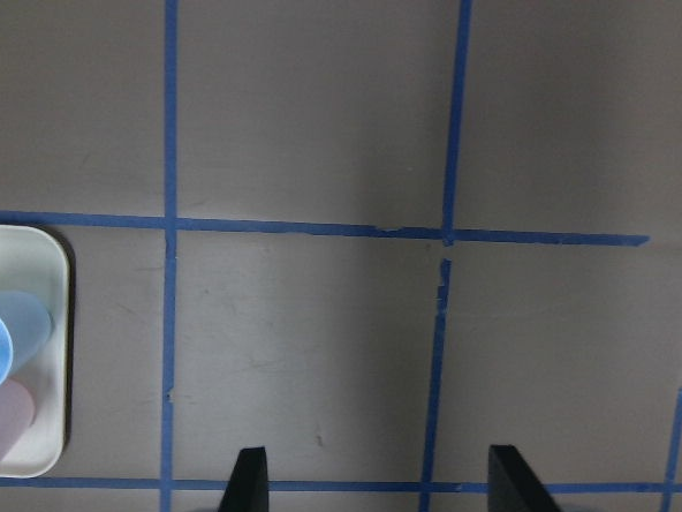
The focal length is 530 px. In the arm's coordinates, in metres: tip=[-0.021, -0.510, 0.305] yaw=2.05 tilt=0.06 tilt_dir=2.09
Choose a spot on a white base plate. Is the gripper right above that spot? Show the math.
White base plate: pixel (7, 258)
Going straight down, the gripper lands at: (328, 304)
Offset right in the picture ≈ -0.269 m
Offset up in the picture ≈ 0.048 m
Picture right, in the arm's axes = (cos(yaw), sin(yaw)) = (cos(2.05), sin(2.05)) = (-0.461, 0.887)
Picture up, in the arm's axes = (-sin(yaw), cos(yaw)) = (-0.887, -0.461)
Move = offset right × picture right + offset up × picture up = -0.269 × (-0.461, 0.887) + 0.048 × (-0.887, -0.461) = (0.081, -0.261) m
Target = tip + move = (-0.021, -0.510) + (0.081, -0.261) = (0.060, -0.771) m
Distance to move = √(0.081² + (-0.261)²) = 0.273 m
Lined up (within 0.02 m)? 0.273 ≥ 0.02, so no
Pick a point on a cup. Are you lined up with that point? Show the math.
Cup: pixel (7, 325)
Going straight down, the gripper lands at: (328, 304)
Offset right in the picture ≈ -0.234 m
Offset up in the picture ≈ 0.005 m (measured parallel to the ground, though from here the point appears below the landing spot)
Picture right, in the arm's axes = (cos(yaw), sin(yaw)) = (cos(2.05), sin(2.05)) = (-0.461, 0.887)
Picture up, in the arm's axes = (-sin(yaw), cos(yaw)) = (-0.887, -0.461)
Move = offset right × picture right + offset up × picture up = -0.234 × (-0.461, 0.887) + 0.005 × (-0.887, -0.461) = (0.103, -0.210) m
Target = tip + move = (-0.021, -0.510) + (0.103, -0.210) = (0.082, -0.720) m
Distance to move = √(0.103² + (-0.210)²) = 0.234 m
Lined up (within 0.02 m)? 0.234 ≥ 0.02, so no
